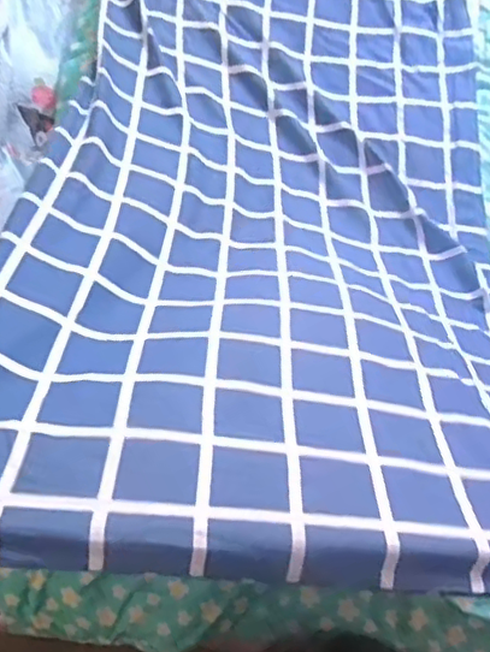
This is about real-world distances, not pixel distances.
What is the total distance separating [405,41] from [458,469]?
34.36 inches

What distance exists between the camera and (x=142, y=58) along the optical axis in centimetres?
109.2

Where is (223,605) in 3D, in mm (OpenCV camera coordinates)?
(-29, 377, 849)

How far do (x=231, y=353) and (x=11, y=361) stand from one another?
0.701 feet

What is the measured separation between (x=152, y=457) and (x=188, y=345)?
16.4 cm

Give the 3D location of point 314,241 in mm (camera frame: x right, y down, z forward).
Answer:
(94, -107, 963)

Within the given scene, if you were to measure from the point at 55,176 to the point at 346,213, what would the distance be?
0.429 m

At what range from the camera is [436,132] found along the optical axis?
1.149m

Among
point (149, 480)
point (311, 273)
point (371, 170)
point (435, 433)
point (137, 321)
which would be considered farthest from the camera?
point (371, 170)

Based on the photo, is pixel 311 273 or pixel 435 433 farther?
pixel 311 273

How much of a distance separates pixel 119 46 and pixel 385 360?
2.170 ft

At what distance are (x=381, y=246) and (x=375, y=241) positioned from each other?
1.2cm

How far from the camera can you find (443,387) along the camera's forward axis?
72.1cm

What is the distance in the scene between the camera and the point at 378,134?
113.7 centimetres

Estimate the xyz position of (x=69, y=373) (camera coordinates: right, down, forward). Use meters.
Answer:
(-0.165, 0.048, 0.625)

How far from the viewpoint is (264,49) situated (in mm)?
1201

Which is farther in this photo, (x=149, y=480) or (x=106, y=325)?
(x=106, y=325)

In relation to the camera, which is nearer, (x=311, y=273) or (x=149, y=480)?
(x=149, y=480)

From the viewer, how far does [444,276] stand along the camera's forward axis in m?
0.980

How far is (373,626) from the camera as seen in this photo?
2.808 ft

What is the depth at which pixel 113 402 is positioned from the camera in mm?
593

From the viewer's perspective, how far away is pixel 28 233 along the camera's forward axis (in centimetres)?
72.6

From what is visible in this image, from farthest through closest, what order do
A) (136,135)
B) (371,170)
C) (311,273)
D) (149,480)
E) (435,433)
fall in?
(371,170) → (136,135) → (311,273) → (435,433) → (149,480)
